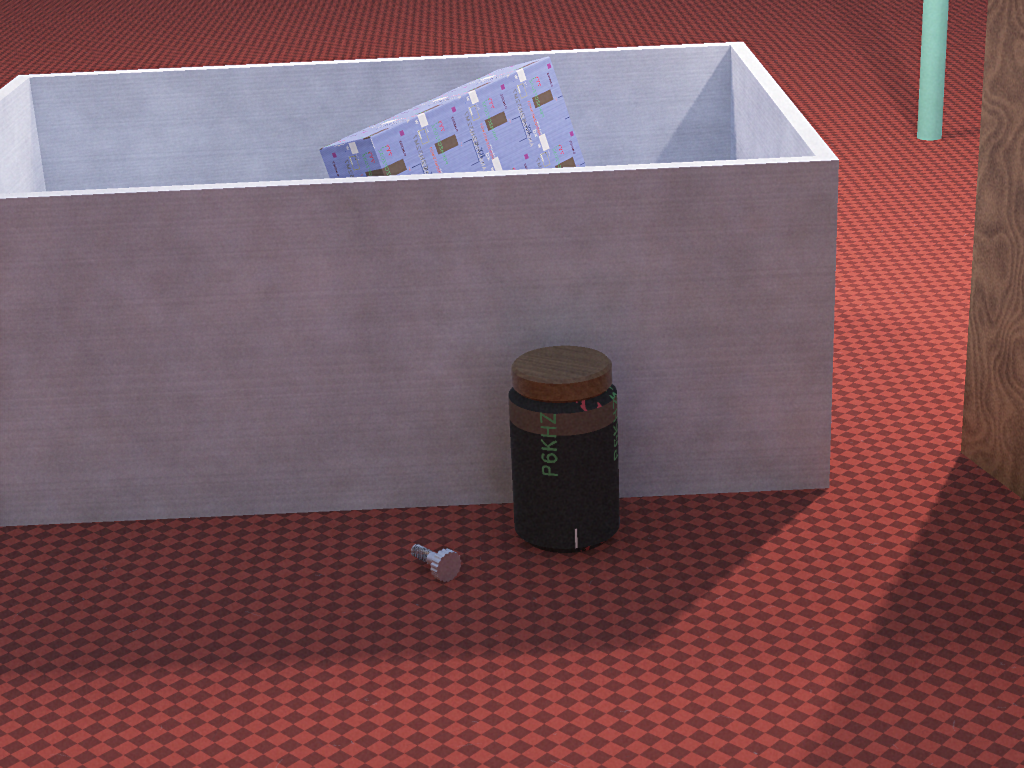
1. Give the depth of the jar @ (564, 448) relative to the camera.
About 1005 mm.
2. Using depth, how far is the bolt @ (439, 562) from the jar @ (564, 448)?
Around 100 mm.
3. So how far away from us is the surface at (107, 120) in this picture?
1401 mm.
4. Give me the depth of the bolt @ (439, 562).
Approximately 1000 mm.
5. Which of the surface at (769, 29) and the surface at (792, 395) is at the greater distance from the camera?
It's the surface at (769, 29).
